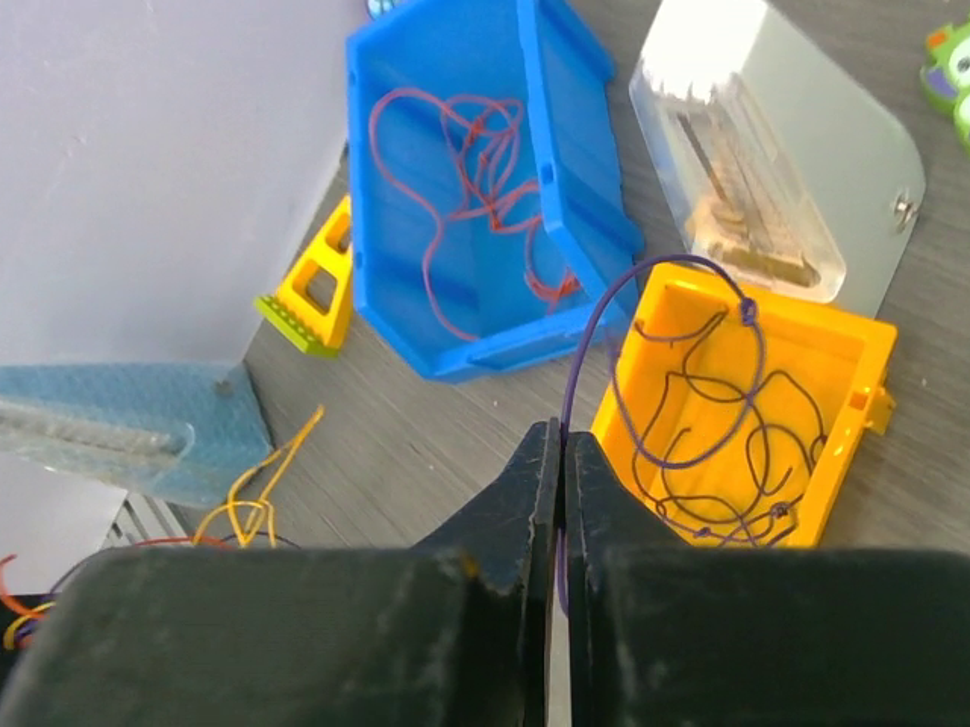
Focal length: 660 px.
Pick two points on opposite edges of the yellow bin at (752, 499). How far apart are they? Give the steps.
Actual span ≈ 11.6 cm
Edge pixels: (617, 383), (854, 452)
Span in pixels = √((854 - 617)² + (452 - 383)²) = 247 px
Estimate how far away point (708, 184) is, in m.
0.25
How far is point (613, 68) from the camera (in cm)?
46.2
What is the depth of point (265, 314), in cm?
57.9
